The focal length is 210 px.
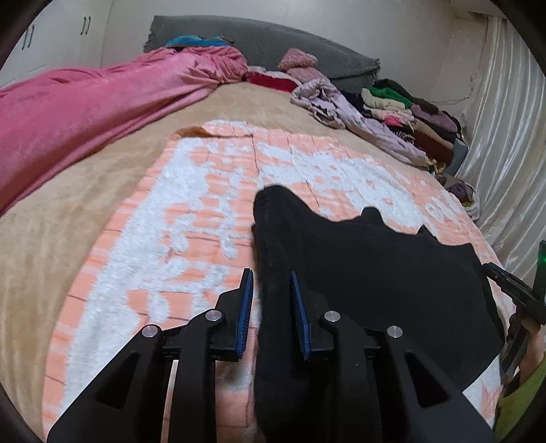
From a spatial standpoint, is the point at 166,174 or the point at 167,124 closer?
the point at 166,174

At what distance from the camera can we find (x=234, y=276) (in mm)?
164

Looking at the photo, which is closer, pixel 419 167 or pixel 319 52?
pixel 419 167

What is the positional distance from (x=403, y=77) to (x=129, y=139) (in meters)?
2.389

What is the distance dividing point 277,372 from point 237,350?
51 millimetres

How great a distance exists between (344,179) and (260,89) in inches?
39.81

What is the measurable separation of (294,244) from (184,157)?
224 mm

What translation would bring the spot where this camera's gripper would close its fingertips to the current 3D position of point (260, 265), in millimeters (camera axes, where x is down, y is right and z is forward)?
(-6, -7, 13)

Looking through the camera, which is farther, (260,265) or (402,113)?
(402,113)

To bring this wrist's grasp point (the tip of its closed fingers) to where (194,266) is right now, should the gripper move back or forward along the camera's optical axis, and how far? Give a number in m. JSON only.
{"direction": "forward", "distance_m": 0.029}

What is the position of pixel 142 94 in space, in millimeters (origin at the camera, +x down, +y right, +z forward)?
(-294, -293, 339)

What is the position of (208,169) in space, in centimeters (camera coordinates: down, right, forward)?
(-7.6, -8.7, 27.4)

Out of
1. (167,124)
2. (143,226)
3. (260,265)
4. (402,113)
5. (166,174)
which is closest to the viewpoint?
(260,265)

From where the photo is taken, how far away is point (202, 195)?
22.9 cm

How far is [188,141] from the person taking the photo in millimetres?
326

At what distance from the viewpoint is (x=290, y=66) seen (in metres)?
1.259

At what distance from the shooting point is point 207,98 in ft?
2.121

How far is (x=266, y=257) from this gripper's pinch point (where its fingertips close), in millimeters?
18

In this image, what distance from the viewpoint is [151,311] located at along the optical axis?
12.3 cm

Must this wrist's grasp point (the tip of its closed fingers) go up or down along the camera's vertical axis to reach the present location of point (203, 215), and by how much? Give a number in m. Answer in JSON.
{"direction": "up", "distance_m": 0.044}

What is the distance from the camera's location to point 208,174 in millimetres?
264

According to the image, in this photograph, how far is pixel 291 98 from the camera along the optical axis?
878mm

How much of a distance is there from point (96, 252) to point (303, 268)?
0.592 feet

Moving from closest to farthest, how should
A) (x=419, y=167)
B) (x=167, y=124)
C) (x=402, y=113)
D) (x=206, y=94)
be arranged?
(x=167, y=124)
(x=206, y=94)
(x=419, y=167)
(x=402, y=113)

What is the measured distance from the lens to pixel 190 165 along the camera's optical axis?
27.1cm

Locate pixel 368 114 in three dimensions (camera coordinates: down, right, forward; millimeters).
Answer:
(-842, 745, 1323)

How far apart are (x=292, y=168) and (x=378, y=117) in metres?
1.480
